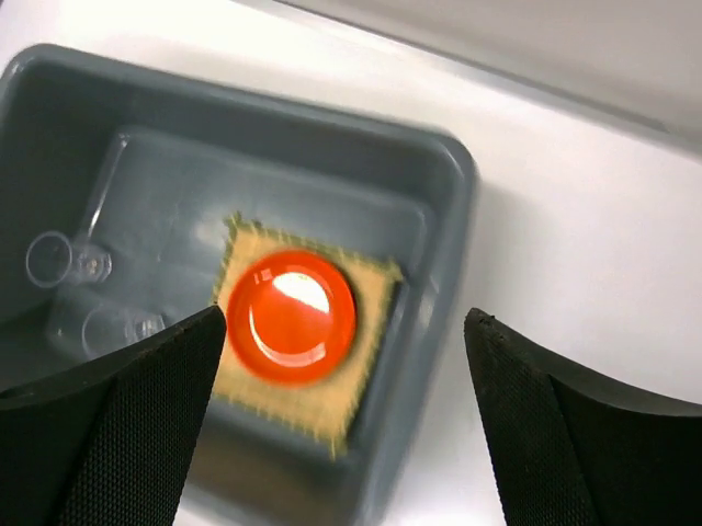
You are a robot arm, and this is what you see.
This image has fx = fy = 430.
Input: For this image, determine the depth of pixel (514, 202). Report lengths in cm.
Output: 48.7 cm
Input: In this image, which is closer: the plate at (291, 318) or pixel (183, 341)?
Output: pixel (183, 341)
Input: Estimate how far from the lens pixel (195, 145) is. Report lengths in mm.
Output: 555 mm
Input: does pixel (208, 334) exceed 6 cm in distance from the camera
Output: yes
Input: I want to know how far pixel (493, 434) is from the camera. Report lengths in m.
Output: 0.116 m
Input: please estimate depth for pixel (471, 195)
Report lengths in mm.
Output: 353 mm
